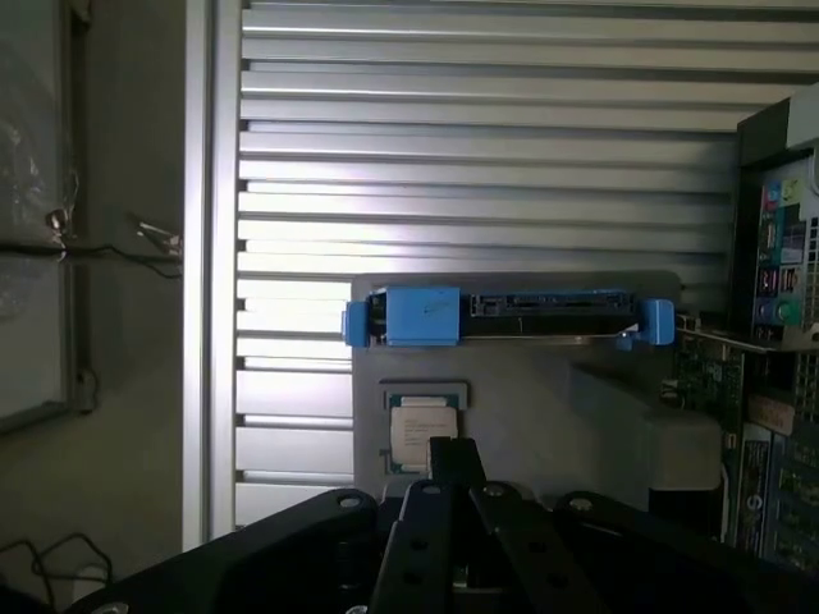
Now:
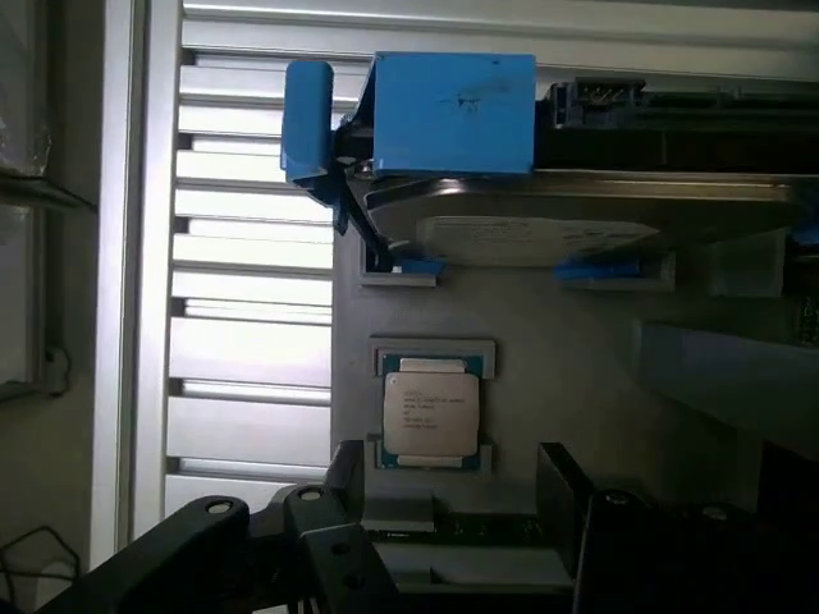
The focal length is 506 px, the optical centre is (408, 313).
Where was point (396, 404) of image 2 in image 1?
[399, 429]
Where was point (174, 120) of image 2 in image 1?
[235, 233]
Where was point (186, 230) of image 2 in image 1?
[245, 308]
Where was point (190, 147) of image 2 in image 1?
[246, 249]
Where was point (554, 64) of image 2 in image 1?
[504, 184]
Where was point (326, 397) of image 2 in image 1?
[350, 424]
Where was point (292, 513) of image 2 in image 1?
on the gripper
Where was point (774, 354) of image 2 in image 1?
[621, 402]
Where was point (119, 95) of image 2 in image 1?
[195, 214]
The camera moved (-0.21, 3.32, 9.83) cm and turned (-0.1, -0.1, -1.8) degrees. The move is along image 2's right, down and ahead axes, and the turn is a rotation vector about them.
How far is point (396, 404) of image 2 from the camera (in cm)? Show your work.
Same point in image 1: (399, 429)
Lens distortion: small
With the camera's turn undone = (399, 429) rotated by (0.1, 0.1, 1.8) degrees = (396, 428)
Disparity in y = 428 - 404 = 24 px
Pixels from centre = 428 - 313 = 115 px
Depth = (focal length × move down - pixels from centre × move ahead) / disparity = (506 × 3.32 - 115 × 9.83) / 24 = (1679.92 - 1130.45) / 24 = 549.47 / 24 = 22.9 cm
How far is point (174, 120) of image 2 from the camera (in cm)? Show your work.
Same point in image 1: (235, 233)
Lens distortion: small
With the camera's turn undone = (235, 233) rotated by (0.1, 0.1, 1.8) degrees = (239, 227)
Disparity in y = 227 - 120 = 107 px
Pixels from centre = 227 - 313 = -86 px
Depth = (focal length × move down - pixels from centre × move ahead) / disparity = (506 × 3.32 - (-86) × 9.83) / 107 = (1679.92 - (-845.38)) / 107 = 2525.3 / 107 = 23.6 cm
